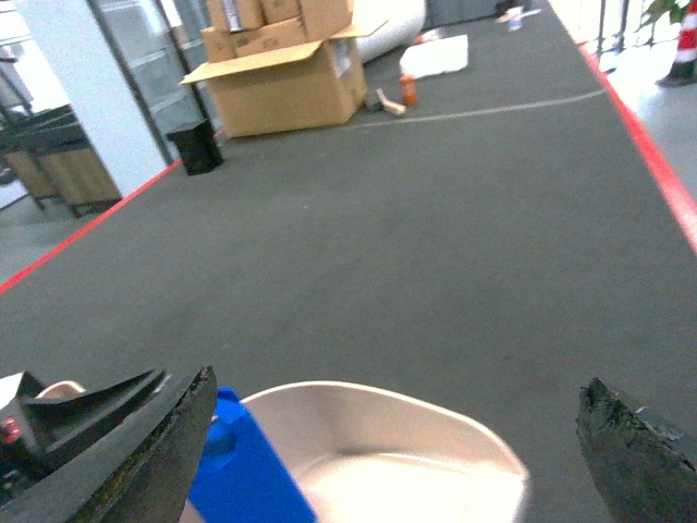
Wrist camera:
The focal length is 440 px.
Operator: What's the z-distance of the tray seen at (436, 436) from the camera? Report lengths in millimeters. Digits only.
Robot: 249
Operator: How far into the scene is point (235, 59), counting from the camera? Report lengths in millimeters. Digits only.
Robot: 1386
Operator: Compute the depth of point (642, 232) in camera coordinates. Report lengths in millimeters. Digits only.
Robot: 643
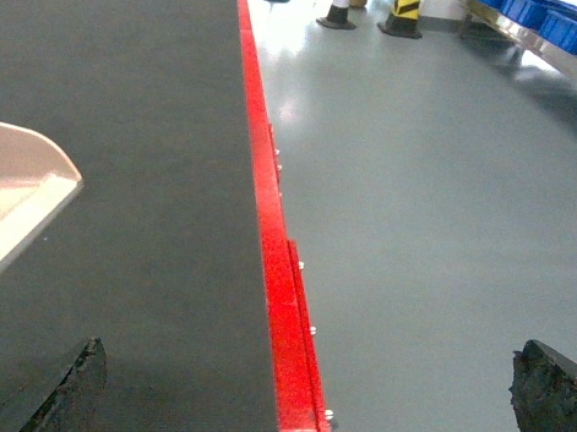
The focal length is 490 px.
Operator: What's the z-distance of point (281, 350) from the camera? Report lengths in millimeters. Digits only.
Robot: 414
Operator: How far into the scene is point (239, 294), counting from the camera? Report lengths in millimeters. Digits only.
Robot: 461
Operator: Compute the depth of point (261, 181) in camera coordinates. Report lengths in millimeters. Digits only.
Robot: 630
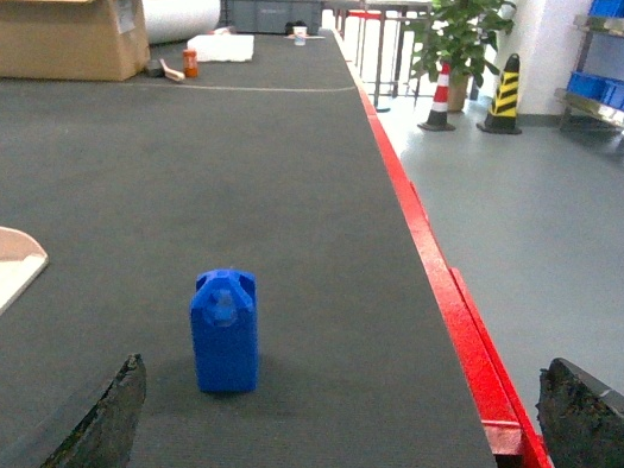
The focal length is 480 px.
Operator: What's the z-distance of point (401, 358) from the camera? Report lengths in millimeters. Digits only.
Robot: 405
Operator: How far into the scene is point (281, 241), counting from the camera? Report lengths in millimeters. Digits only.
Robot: 595
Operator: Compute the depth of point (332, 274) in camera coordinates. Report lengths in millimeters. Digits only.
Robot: 526
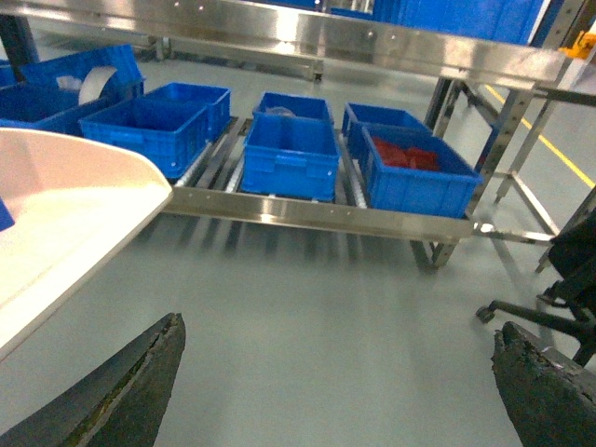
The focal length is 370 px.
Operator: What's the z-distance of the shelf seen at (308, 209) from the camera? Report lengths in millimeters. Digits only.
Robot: 1247
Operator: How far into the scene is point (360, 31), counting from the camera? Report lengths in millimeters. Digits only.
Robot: 892
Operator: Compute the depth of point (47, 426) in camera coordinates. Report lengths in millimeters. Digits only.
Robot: 62
